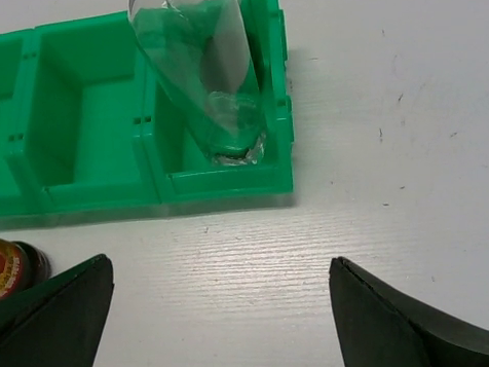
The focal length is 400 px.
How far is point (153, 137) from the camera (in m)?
0.335
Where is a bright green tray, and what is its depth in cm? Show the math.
Location: (48, 119)
Endpoints: (88, 19), (107, 209)
Size in pixels = √((107 - 88)² + (209 - 19)²) = 191 px
Actual size ≈ 18.5 cm
Distance = focal length · actual size / size in pixels = 400 · 18.5 / 191 = 38.7 cm
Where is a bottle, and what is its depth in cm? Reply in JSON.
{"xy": [183, 9], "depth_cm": 22.5}
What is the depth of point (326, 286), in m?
0.346
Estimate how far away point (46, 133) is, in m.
0.388
